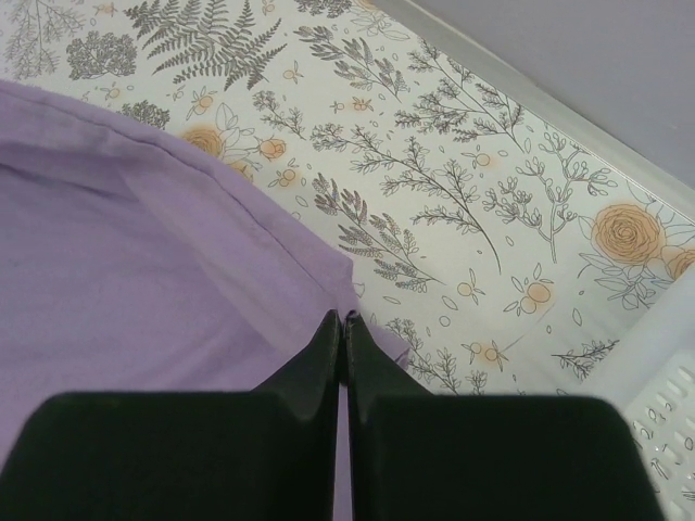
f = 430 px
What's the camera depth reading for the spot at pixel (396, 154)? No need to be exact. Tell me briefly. 288 mm.
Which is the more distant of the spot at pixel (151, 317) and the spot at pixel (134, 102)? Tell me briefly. The spot at pixel (134, 102).
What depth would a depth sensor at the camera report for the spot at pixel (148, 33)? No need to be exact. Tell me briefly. I'd say 356 mm.
